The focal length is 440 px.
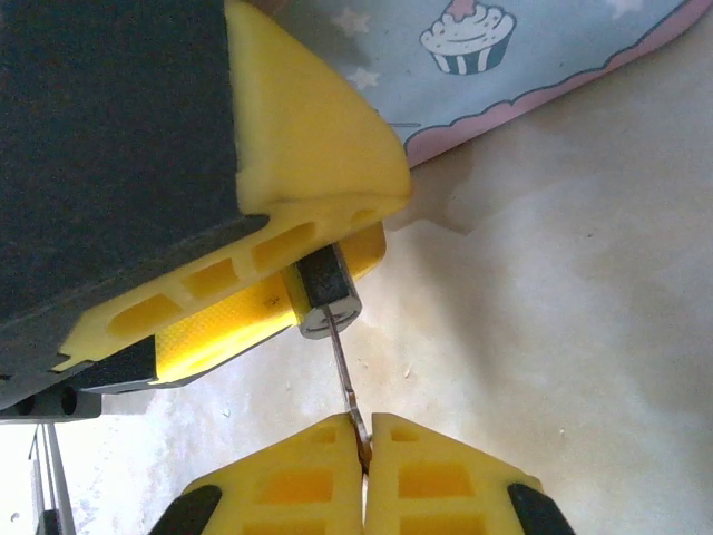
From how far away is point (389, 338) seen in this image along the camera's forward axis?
0.125m

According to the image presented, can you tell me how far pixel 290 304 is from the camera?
0.097 metres

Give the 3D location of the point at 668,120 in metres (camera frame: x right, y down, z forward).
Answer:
(0.059, -0.028, 0.081)

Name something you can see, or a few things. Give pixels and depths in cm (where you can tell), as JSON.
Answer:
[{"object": "padlock", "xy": [328, 292], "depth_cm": 8.6}, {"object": "key", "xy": [343, 373]}]

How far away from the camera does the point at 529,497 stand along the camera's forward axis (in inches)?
2.39

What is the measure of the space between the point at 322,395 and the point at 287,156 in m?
0.100

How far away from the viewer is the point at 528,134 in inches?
4.08

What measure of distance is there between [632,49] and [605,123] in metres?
0.014

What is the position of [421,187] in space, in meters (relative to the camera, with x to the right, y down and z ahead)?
(0.019, -0.024, 0.127)

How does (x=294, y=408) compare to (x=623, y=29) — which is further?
(x=294, y=408)

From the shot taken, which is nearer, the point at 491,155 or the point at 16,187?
the point at 16,187

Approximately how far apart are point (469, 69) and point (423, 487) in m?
0.080

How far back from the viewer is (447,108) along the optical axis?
100 mm

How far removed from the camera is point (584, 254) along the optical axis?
0.291 ft

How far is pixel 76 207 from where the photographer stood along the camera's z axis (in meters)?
0.050

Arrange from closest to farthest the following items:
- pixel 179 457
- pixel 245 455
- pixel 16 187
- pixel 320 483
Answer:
1. pixel 16 187
2. pixel 320 483
3. pixel 245 455
4. pixel 179 457

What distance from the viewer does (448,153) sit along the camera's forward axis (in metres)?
0.122
